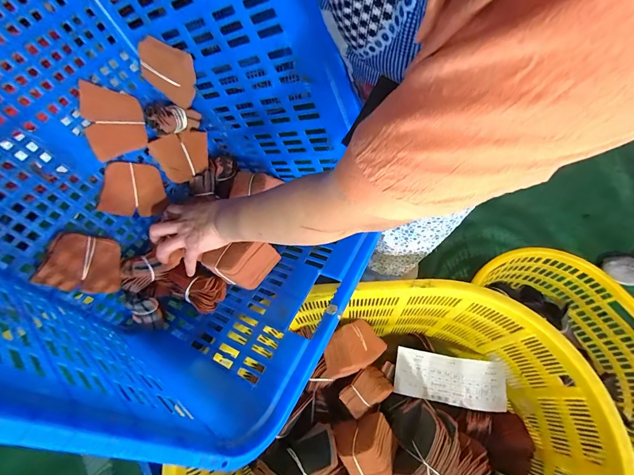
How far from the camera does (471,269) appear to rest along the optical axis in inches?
45.48

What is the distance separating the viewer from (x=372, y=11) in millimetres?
199

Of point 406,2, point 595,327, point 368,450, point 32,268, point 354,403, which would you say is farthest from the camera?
point 595,327

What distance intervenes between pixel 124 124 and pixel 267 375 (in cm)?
43.3

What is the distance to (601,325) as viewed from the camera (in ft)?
3.04

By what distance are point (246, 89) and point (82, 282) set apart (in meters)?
0.36

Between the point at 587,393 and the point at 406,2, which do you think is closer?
the point at 406,2

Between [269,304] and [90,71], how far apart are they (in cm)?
42.0

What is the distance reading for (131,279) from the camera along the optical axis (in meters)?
0.49

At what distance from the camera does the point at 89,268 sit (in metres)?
0.46

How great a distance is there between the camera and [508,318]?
517 millimetres

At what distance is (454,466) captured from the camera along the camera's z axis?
0.50m

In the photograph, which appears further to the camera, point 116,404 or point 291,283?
point 291,283

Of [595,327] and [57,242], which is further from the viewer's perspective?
[595,327]

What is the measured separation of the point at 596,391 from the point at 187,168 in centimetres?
73.7

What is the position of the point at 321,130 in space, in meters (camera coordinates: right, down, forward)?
(0.007, -0.157, 0.476)

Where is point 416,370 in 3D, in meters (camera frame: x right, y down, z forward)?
(0.208, 0.279, 0.642)

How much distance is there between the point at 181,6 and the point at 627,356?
133.0 cm

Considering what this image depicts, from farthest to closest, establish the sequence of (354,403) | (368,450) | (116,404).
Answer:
(354,403) > (368,450) > (116,404)

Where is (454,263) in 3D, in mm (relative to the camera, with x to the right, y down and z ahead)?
(532, 104, 1202)

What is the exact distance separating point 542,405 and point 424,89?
2.045 feet

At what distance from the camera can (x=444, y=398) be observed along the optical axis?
23.66 inches

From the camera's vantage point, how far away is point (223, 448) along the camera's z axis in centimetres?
34.0
